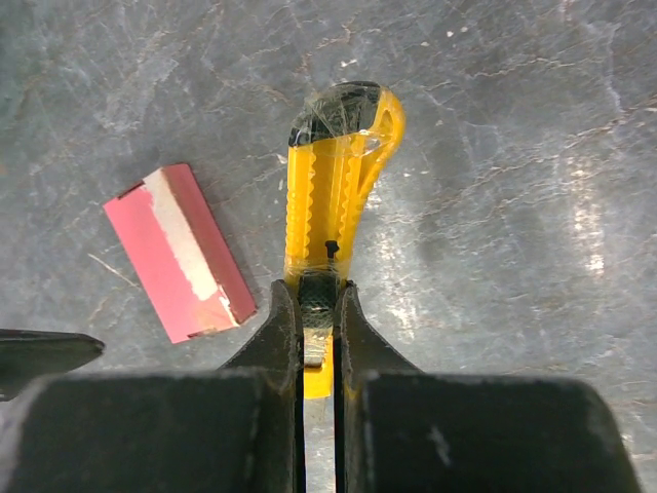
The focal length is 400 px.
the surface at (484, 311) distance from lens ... 24.8 cm
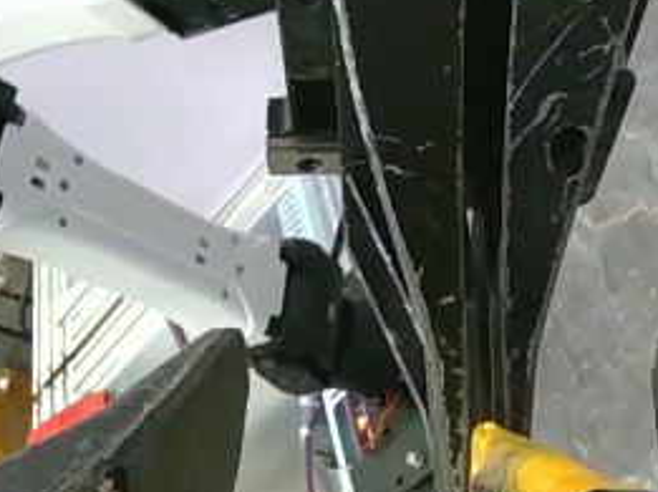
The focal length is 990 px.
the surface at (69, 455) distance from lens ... 10.0 cm
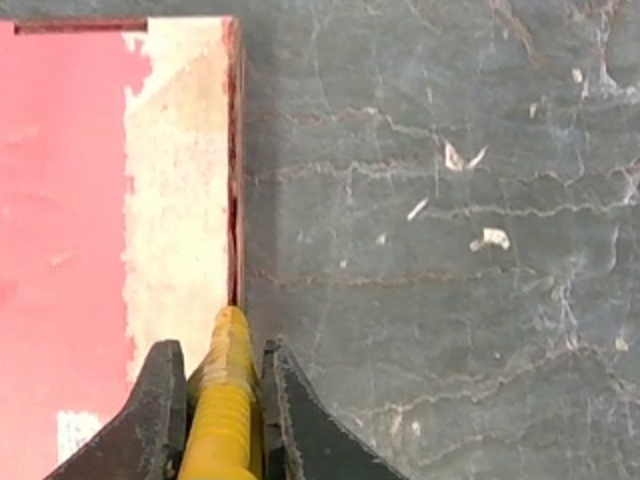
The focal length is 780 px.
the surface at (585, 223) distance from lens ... 22.9 cm
